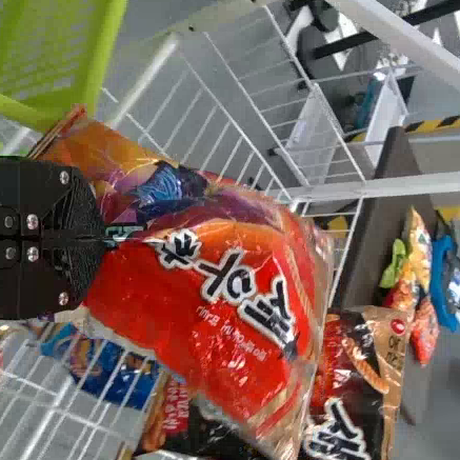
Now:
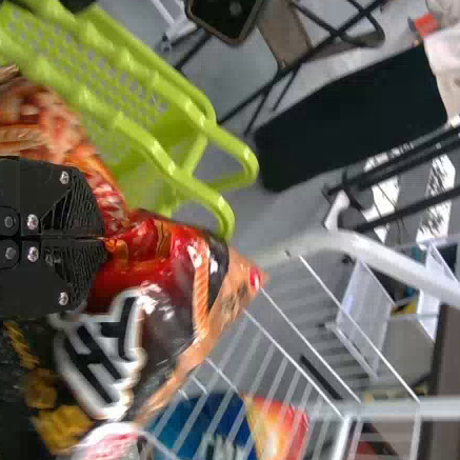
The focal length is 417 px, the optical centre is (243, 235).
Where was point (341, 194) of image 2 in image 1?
[305, 10]
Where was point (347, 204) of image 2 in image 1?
[310, 23]
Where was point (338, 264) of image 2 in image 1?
[293, 92]
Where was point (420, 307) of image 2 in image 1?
[368, 135]
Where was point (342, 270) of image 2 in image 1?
[296, 95]
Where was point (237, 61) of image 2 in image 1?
out of view
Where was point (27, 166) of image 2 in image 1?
on the gripper
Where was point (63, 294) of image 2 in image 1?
on the gripper
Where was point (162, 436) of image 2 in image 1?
hidden
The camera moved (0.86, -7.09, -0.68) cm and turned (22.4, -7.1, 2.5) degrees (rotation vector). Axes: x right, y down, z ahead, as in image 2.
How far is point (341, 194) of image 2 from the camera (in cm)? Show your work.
Same point in image 1: (305, 10)
Lens distortion: small
Corrected for the turn = (305, 10) rotated by (-22.4, 7.1, -2.5) degrees = (343, 186)
Disparity in y = 186 - 194 = -8 px, too small to triangulate
Depth ≈ 256.9 cm
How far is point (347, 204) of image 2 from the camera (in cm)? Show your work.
Same point in image 1: (310, 23)
Lens distortion: small
Corrected for the turn = (310, 23) rotated by (-22.4, 7.1, -2.5) degrees = (349, 196)
Disparity in y = 196 - 204 = -8 px, too small to triangulate
Depth ≈ 259.1 cm
